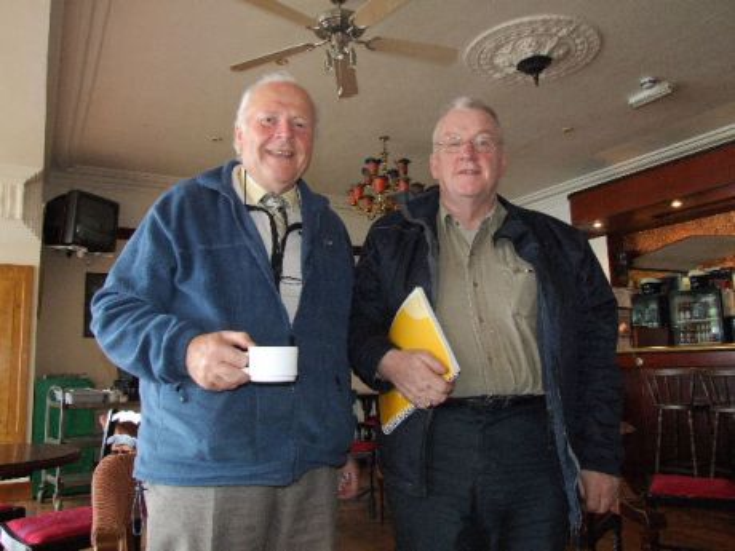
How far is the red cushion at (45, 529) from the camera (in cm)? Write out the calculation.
Opposite edges: (0, 537), (92, 520)
True size ≈ 36.9 cm
Apparent size = sqrt((92 - 0)^2 + (537 - 520)^2) = 94 px
Focal length ≈ 600 px
Distance from the camera = focal length * true size / apparent size = 600 * 36.9 / 94 = 235.5 cm
